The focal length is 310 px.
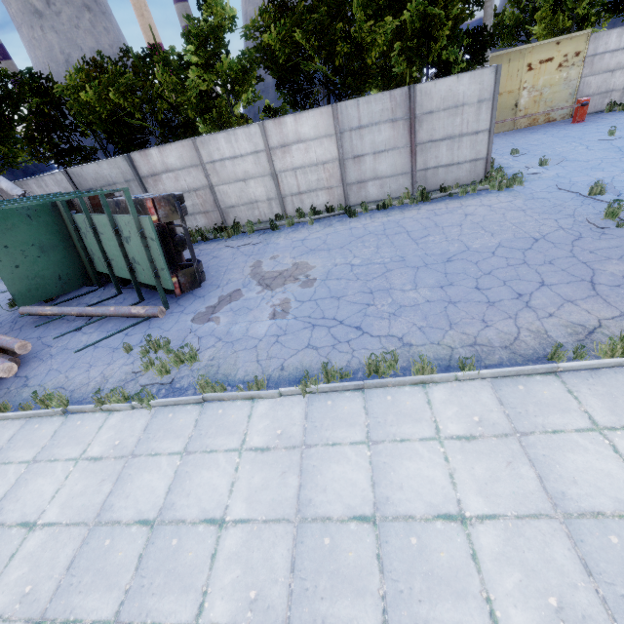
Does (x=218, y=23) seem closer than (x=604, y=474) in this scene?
No

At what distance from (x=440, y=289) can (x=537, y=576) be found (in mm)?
5308

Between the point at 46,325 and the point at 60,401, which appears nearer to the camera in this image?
the point at 60,401

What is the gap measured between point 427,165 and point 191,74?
9.85m

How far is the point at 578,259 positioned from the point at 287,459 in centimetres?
771

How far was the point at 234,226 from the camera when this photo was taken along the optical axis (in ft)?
45.6

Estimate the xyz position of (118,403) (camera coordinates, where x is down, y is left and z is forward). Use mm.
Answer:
(1826, 3877, 6250)

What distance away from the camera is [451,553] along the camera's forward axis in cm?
339

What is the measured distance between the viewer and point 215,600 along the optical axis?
3.47 metres

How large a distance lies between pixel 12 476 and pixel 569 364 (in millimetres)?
9443

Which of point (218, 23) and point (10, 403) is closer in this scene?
point (10, 403)

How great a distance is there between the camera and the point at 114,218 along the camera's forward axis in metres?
8.82

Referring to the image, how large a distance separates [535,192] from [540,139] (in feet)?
25.8

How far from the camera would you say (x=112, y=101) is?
43.4 ft

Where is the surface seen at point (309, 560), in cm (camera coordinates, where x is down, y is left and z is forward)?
(286, 3, 360)

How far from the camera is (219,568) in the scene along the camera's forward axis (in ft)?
12.2

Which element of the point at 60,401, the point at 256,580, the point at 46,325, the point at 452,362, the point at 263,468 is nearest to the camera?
the point at 256,580

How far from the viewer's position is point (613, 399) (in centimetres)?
439

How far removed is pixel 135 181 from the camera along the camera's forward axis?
43.1 feet

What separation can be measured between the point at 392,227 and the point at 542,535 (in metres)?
9.05

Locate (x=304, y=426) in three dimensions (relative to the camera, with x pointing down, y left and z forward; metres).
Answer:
(1.85, 0.12, 5.04)

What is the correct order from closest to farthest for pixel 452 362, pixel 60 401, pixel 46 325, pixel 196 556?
pixel 196 556 → pixel 452 362 → pixel 60 401 → pixel 46 325

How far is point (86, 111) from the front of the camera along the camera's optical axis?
14250mm
